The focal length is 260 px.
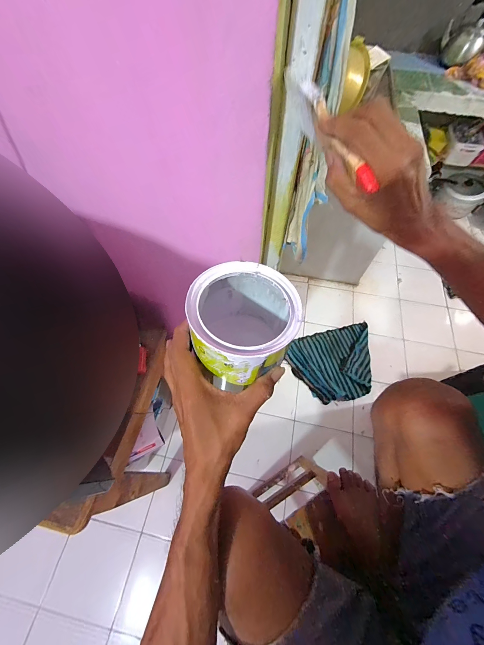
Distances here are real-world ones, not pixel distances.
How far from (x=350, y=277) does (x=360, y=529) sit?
1.491 meters

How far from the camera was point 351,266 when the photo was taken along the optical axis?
67.63 inches

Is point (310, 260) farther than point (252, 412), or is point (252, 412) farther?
point (310, 260)

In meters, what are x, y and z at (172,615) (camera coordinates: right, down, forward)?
(-0.058, 0.245, 0.219)

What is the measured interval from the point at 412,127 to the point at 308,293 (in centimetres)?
94.9

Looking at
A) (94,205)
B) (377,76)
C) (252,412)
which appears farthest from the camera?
(377,76)

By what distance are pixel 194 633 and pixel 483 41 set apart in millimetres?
2541

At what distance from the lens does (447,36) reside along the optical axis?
1.501m

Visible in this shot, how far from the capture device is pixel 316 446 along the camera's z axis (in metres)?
1.306

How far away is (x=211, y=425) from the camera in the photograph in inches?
9.49

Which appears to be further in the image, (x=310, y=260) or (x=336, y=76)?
(x=310, y=260)

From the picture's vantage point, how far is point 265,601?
27.1 cm

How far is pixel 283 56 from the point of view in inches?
11.19

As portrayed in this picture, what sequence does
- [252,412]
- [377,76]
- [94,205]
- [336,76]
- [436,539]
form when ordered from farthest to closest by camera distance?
[377,76] > [94,205] > [436,539] > [336,76] > [252,412]

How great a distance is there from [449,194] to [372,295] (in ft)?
3.632

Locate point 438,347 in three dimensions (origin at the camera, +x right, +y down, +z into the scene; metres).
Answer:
(1.137, 0.147, 1.515)

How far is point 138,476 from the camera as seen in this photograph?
0.852 metres

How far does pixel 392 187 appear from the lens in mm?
237

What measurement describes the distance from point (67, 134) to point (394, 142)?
498 millimetres

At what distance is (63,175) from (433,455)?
0.697 meters

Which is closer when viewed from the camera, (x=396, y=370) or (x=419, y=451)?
(x=419, y=451)

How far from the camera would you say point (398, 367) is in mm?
1485

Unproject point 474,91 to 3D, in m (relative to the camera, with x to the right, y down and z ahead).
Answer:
(1.254, -1.248, 1.409)
